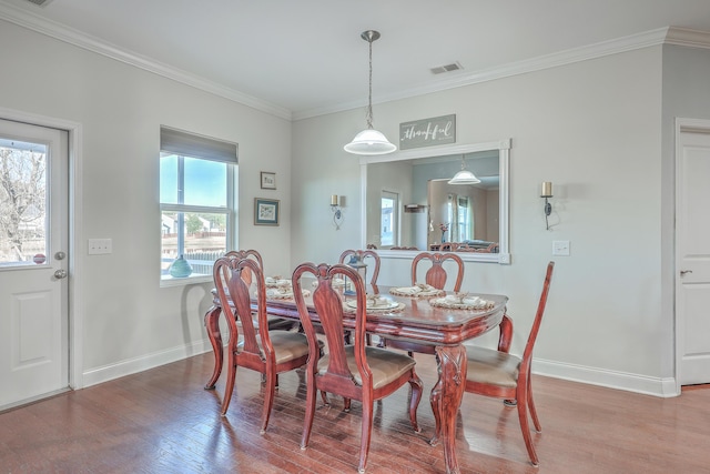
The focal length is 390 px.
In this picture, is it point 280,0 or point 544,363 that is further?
point 544,363

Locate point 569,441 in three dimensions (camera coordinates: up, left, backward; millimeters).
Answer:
(-1198, -1259, -2289)

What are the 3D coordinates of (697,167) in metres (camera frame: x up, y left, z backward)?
(0.57, -2.80, -3.19)

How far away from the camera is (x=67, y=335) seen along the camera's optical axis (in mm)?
3041

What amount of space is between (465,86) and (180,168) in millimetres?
2929

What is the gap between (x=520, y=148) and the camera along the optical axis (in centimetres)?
355

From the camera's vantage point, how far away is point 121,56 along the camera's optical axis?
10.7ft

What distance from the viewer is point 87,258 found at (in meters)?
3.09

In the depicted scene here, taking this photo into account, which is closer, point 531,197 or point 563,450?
point 563,450

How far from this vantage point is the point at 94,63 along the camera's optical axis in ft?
10.3

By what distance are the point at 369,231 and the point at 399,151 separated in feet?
3.12

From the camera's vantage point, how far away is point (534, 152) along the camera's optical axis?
3.49m

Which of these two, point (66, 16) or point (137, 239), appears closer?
point (66, 16)

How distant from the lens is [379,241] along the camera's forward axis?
441 centimetres

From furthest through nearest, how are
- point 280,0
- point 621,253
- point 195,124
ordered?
point 195,124 > point 621,253 > point 280,0

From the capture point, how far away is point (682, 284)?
315 cm

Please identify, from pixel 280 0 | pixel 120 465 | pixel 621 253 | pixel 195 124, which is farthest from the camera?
pixel 195 124

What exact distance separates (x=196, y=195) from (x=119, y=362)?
66.7 inches

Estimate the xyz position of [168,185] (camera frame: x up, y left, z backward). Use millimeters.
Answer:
(491, 1799, -3756)

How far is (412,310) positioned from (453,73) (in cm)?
255

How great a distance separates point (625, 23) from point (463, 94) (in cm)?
135

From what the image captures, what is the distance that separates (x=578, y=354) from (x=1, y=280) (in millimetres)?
4433

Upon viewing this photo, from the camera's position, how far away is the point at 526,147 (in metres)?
3.53
